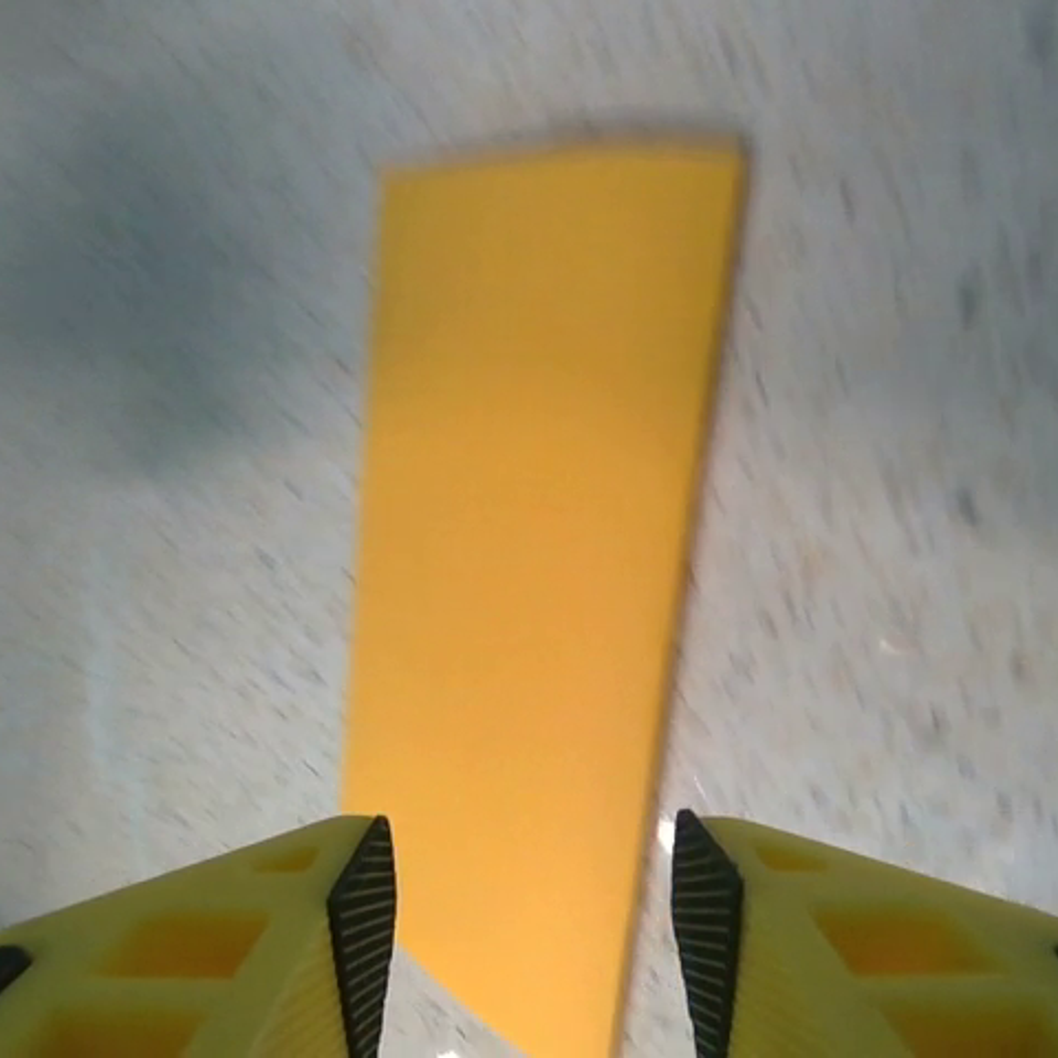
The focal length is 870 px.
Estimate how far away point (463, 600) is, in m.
0.205
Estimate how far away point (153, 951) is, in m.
0.069
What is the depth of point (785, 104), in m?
0.143
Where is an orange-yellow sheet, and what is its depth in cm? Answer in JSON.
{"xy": [554, 281], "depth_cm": 17.7}
